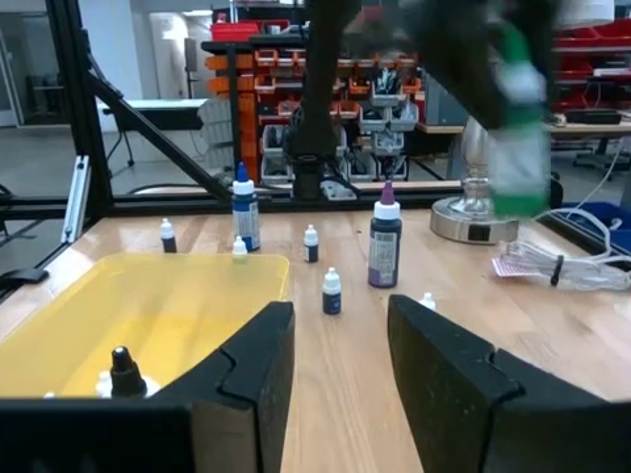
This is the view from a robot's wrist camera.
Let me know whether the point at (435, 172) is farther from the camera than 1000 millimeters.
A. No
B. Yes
B.
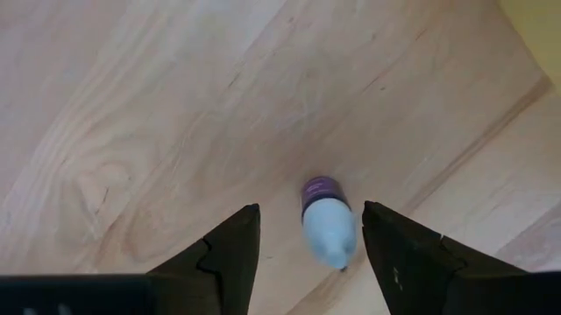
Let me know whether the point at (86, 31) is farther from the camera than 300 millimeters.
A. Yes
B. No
B.
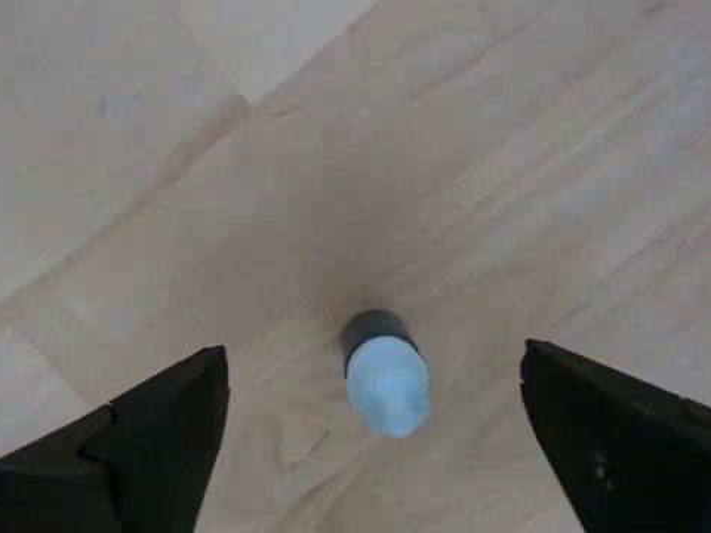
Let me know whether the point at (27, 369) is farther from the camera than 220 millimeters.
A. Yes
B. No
B.
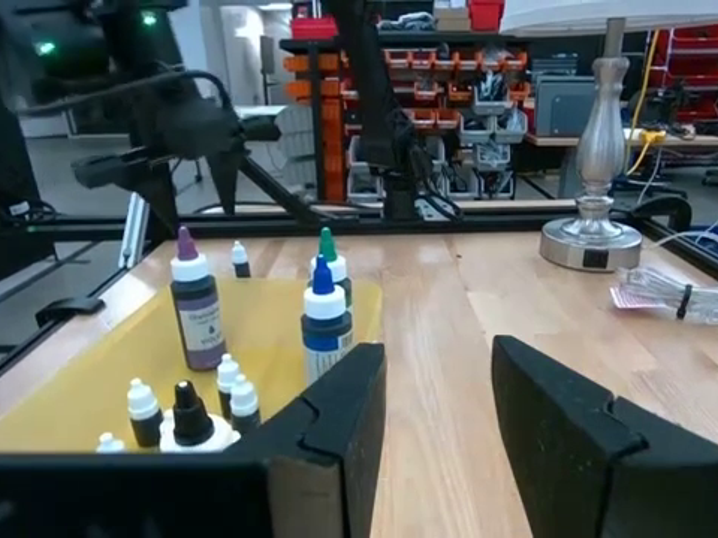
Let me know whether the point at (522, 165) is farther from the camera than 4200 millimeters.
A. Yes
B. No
B.
